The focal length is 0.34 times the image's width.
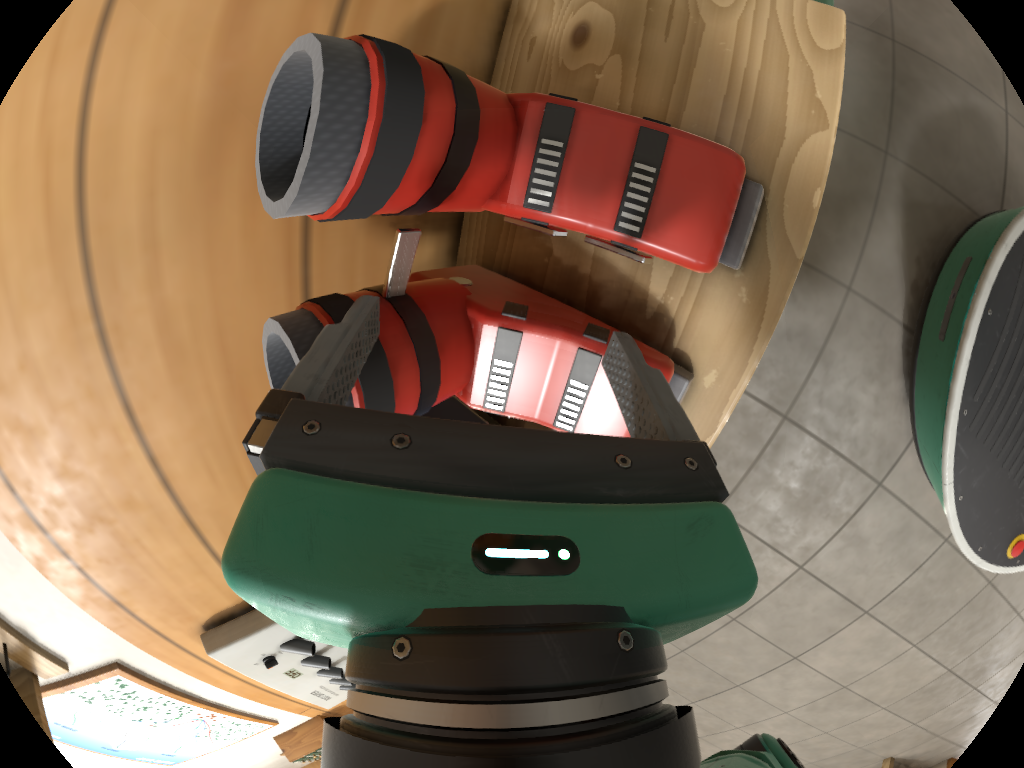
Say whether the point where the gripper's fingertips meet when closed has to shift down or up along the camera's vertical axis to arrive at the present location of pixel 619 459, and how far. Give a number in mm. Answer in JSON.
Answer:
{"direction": "down", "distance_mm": 43}

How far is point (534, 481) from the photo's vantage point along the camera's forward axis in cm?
7.0

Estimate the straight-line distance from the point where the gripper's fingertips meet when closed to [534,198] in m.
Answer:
0.114

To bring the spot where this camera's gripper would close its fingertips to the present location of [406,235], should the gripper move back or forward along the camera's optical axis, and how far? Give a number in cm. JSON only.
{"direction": "forward", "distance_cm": 4.3}

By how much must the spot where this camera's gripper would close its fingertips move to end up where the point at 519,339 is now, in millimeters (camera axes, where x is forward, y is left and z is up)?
(107, -13, 9)

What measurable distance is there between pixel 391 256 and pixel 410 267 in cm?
1.8

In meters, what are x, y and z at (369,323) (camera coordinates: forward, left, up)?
(0.136, 0.059, 0.025)

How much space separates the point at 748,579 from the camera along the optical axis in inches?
2.16

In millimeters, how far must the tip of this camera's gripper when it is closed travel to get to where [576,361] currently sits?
121

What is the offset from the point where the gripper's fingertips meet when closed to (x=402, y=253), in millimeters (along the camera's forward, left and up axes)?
(52, 66, 61)

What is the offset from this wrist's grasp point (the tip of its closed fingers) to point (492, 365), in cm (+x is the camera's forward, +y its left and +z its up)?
(12.1, 0.9, -1.0)

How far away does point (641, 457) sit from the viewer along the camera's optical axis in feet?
0.264

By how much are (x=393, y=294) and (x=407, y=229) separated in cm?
5.0

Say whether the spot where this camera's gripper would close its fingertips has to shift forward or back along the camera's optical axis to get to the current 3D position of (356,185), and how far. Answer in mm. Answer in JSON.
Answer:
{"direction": "back", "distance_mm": 23}

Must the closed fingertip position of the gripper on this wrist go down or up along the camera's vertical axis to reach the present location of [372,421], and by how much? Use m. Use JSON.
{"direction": "down", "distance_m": 0.034}

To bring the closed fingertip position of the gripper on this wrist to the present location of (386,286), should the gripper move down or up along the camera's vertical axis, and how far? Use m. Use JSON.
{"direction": "up", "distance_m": 0.043}

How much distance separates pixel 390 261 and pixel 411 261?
0.016 m

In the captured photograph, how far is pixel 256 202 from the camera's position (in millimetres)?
236

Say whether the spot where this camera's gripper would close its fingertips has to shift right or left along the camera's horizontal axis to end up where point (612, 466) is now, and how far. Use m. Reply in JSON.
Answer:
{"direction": "right", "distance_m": 0.030}

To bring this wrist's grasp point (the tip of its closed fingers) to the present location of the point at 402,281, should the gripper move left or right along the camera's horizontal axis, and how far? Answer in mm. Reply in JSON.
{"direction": "left", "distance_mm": 70}
